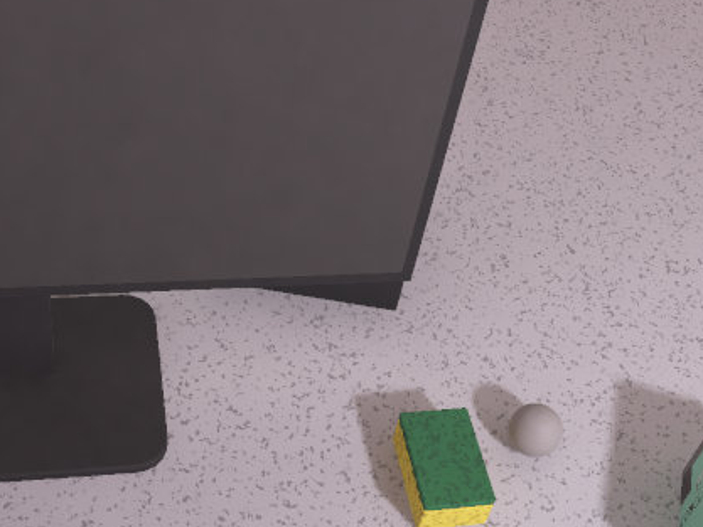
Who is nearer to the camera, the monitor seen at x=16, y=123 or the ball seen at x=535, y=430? monitor
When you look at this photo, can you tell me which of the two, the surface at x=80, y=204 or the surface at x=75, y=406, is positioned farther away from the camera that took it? surface at x=75, y=406
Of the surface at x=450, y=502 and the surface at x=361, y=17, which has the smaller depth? surface at x=361, y=17
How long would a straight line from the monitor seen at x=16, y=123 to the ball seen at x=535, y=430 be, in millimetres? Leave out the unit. 453
